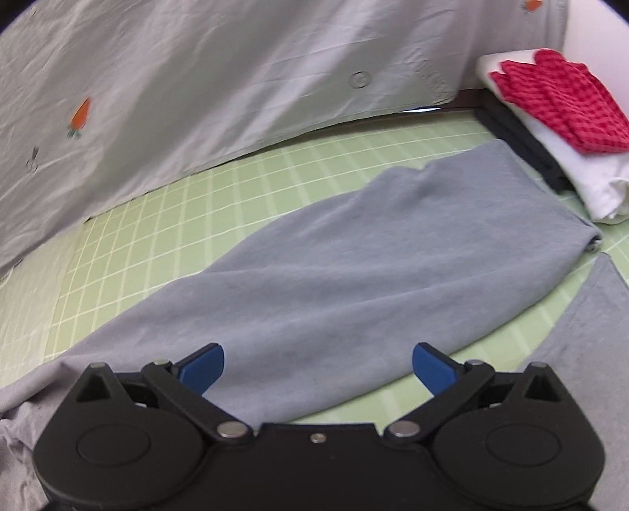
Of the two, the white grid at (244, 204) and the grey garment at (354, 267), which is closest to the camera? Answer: The grey garment.
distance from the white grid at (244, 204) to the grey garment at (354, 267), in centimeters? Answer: 16.8 centimeters.
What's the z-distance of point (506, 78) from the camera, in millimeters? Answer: 291 millimeters.
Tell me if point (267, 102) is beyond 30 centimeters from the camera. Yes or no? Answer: Yes.
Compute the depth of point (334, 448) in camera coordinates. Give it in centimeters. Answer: 5.1 centimeters.
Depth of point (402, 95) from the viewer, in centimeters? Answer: 36.9 centimeters.
